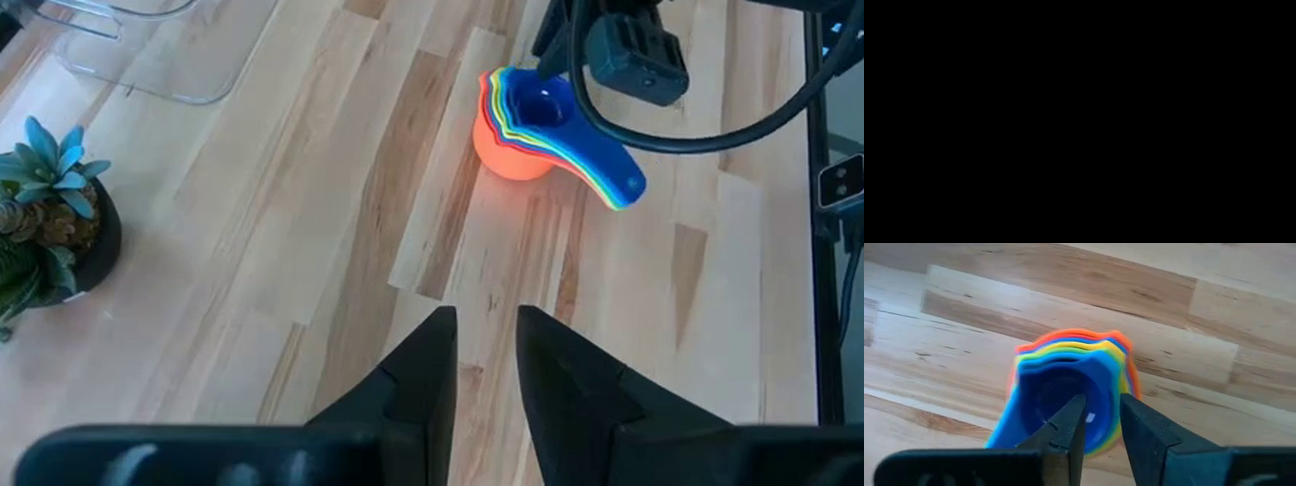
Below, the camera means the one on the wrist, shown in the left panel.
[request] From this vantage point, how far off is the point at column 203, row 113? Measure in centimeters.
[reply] 40.6 centimeters
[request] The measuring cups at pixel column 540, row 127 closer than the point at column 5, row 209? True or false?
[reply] false
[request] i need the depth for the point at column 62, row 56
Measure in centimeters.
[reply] 41.0 centimeters
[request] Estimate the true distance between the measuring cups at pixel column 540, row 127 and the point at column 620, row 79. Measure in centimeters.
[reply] 12.0 centimeters
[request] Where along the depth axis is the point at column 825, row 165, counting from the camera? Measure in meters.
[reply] 0.460 meters
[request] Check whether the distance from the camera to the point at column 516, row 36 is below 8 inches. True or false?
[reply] false
